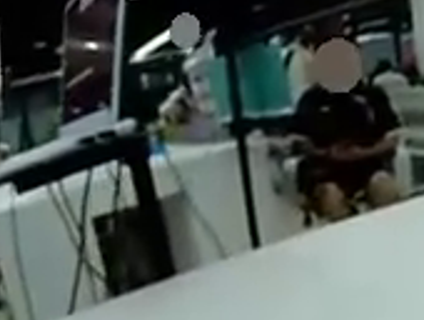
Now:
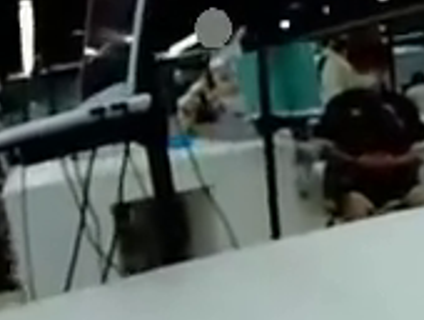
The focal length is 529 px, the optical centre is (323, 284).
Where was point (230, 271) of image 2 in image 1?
[224, 280]
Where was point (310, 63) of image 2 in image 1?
[278, 62]
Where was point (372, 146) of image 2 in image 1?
[343, 139]
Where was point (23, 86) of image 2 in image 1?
out of view
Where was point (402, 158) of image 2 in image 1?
[373, 149]
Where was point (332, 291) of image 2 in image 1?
[320, 292]
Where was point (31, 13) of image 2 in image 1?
out of view
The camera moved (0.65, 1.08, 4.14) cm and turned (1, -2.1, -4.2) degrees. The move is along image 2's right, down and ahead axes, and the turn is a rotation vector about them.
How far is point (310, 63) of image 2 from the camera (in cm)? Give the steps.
Match in image 1: (278, 62)
Lens distortion: too large to triangulate
Depth: about 171.4 cm
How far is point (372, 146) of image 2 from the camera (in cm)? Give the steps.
Match in image 1: (343, 139)
Lens distortion: too large to triangulate
Depth: about 235.1 cm
